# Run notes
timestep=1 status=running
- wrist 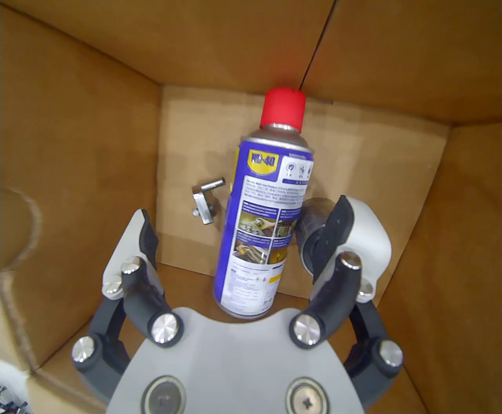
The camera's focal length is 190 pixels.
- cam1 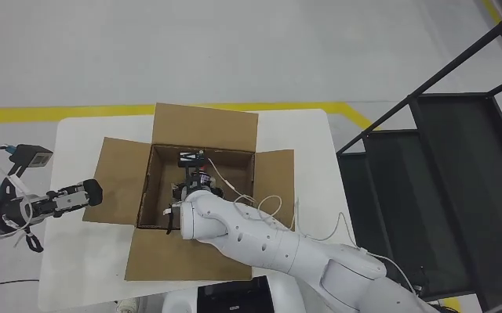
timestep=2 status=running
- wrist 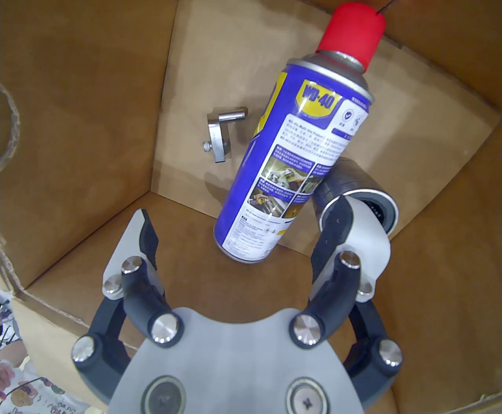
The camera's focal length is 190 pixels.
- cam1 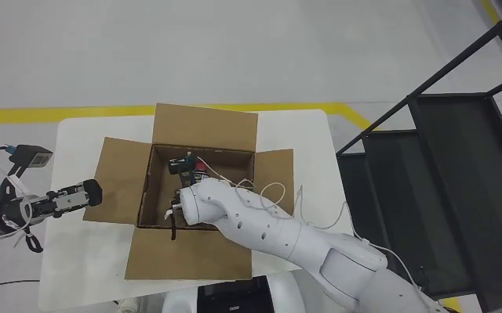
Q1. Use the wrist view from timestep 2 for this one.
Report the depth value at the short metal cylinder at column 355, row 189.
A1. 117mm

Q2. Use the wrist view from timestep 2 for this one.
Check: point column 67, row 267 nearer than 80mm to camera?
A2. no

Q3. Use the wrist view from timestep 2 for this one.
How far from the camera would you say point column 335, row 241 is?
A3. 79mm

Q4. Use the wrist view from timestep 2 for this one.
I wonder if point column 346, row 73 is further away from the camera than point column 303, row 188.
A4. no

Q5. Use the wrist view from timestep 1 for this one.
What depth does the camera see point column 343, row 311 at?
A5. 62mm

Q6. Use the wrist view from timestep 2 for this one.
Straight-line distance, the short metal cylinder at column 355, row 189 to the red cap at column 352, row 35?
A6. 89mm

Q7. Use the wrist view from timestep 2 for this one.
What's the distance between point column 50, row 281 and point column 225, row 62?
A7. 213mm

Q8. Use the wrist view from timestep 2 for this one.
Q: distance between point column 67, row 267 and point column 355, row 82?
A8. 228mm

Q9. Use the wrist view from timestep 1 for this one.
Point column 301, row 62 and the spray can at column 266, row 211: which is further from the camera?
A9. the spray can at column 266, row 211

